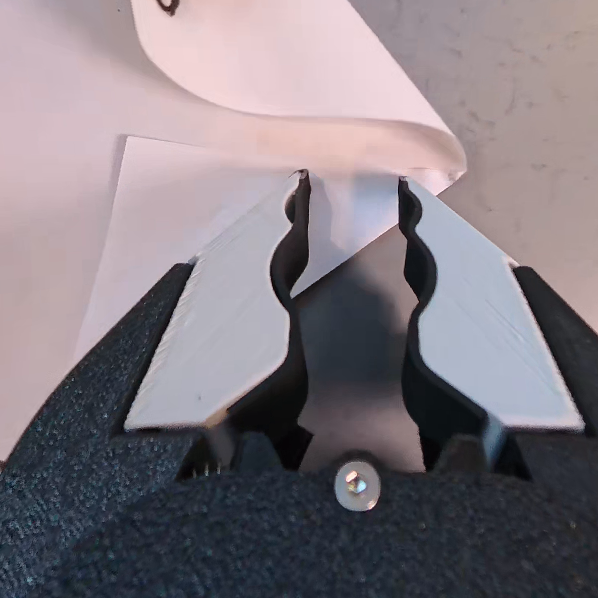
Query: What's the distance from my viewpoint to the spot at pixel 248,25? Tell me briefly.
Result: Depth: 15.1 cm.
Query: how much farther is the spot at pixel 252,220 compared to the spot at pixel 492,277
Tell me briefly.
Result: My estimate is 2.5 cm.
Query: How far is the spot at pixel 120,99 from me, looking through this camera? Tell me briefly.
Result: About 15.9 cm.
